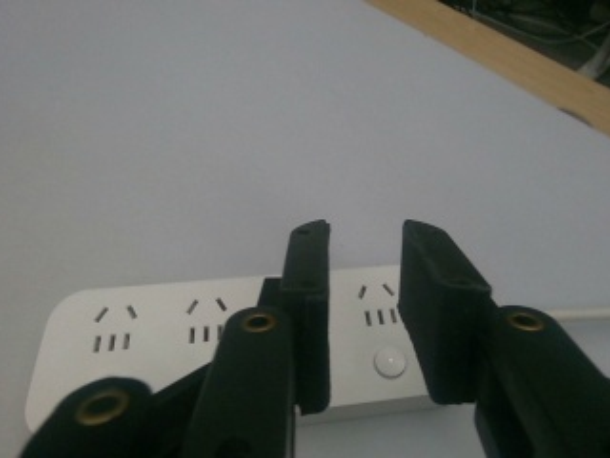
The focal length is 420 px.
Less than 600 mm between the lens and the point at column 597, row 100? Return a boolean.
true

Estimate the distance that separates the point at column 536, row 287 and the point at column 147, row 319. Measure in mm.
approx. 222 mm

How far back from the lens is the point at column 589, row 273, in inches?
approx. 10.0 in

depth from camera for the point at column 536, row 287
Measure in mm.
approx. 248 mm

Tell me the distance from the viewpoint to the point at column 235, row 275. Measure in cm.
approx. 24.5 cm

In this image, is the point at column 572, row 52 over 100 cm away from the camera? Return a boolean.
true

